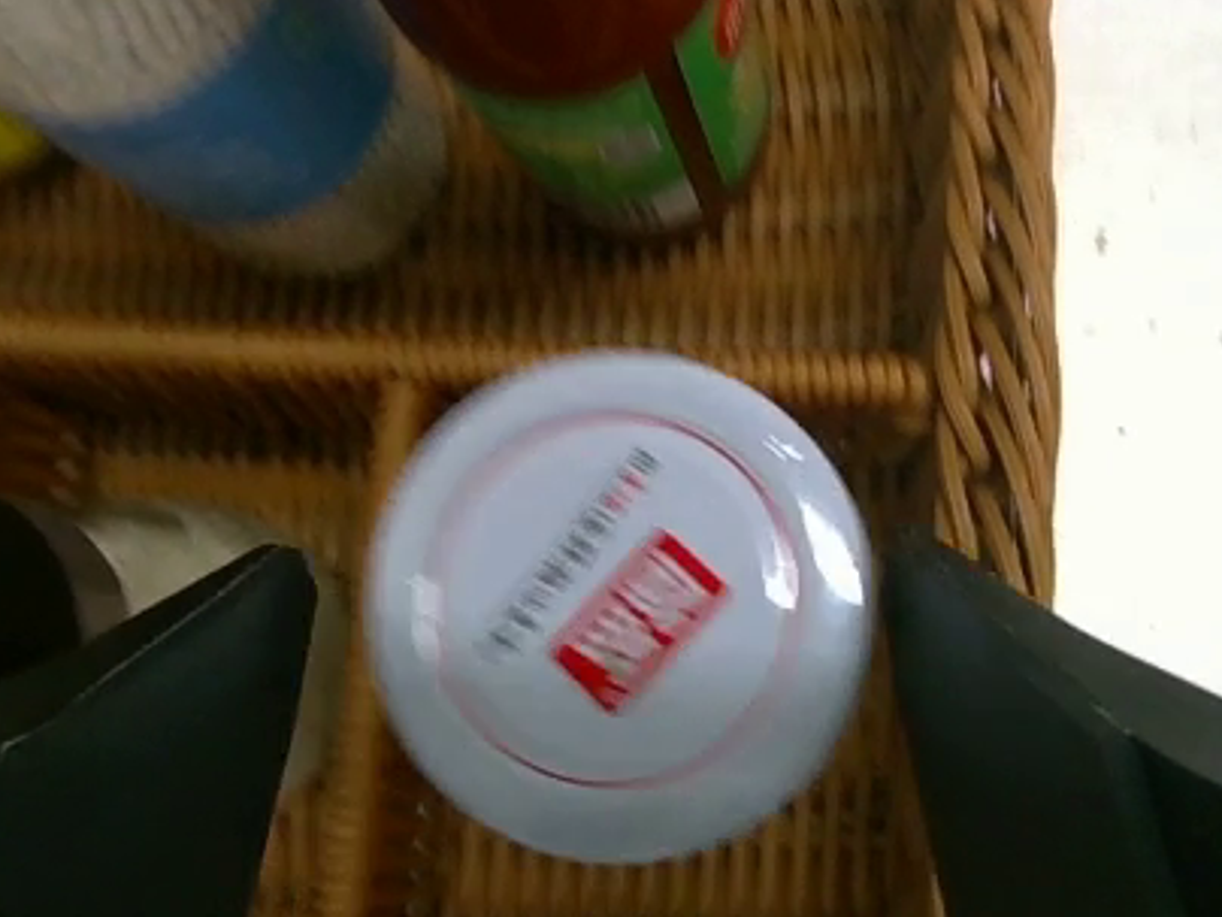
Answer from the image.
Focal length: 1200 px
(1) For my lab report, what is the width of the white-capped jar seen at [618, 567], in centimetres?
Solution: 6.1
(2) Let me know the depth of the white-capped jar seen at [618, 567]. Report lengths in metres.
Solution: 0.143
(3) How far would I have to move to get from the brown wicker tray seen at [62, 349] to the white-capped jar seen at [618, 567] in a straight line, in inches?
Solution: 4.7
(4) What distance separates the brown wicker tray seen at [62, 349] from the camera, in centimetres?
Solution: 20.5
